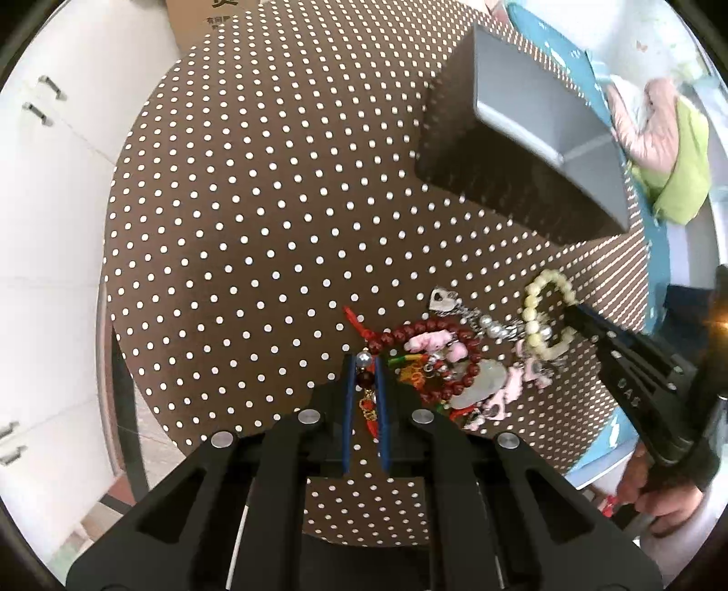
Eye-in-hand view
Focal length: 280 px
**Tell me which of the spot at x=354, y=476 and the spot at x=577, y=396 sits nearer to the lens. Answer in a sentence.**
The spot at x=354, y=476 is in front.

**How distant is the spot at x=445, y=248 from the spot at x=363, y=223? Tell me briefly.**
approx 5.1cm

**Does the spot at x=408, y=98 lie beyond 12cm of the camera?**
Yes

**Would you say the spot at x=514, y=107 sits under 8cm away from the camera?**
No

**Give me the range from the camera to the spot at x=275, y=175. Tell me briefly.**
Roughly 13.9cm.

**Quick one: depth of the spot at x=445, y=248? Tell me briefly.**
About 15.9cm from the camera.

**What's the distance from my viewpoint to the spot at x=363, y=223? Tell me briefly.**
Close to 14.9cm.

